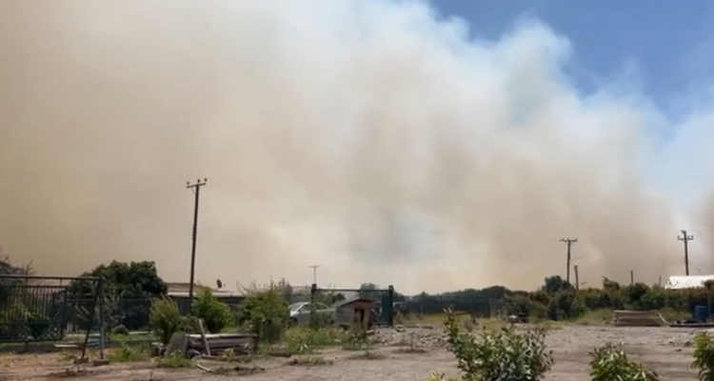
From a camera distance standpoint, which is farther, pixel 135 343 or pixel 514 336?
pixel 135 343

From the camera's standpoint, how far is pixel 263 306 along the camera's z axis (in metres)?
21.9

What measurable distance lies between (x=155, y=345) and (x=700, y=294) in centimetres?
3792

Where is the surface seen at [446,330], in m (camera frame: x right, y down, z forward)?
(0.75, 1.17, 6.38)

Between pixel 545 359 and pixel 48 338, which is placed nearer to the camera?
pixel 545 359

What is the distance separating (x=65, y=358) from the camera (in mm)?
18250

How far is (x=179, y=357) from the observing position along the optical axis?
57.4 ft

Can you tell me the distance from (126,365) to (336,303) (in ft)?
47.7

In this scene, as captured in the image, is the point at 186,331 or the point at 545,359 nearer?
the point at 545,359

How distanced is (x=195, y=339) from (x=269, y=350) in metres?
2.35

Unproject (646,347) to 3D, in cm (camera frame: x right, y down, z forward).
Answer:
(811, 438, 2131)

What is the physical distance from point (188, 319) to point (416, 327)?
15.1 meters

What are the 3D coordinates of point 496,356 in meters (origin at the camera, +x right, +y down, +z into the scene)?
(1.02, 1.22, 5.58)

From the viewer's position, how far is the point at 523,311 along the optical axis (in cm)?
4778

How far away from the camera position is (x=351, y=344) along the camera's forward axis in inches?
922

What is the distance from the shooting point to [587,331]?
99.0 feet

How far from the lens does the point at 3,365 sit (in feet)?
54.9

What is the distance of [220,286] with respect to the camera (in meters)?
33.1

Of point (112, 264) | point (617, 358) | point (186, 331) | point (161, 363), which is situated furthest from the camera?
point (112, 264)

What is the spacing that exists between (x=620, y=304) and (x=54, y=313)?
38.9 metres

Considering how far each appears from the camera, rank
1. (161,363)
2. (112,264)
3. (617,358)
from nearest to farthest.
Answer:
1. (617,358)
2. (161,363)
3. (112,264)

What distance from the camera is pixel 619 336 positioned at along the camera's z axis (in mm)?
26844

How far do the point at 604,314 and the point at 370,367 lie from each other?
33.3 metres
